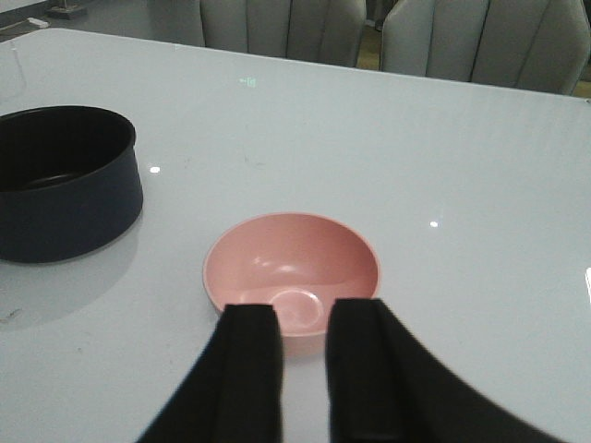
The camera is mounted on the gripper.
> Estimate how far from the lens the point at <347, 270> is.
About 38.6 cm
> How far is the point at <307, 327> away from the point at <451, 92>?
About 57.3 cm
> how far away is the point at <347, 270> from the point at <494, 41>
About 101.6 cm
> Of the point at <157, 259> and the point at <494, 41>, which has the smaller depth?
The point at <157, 259>
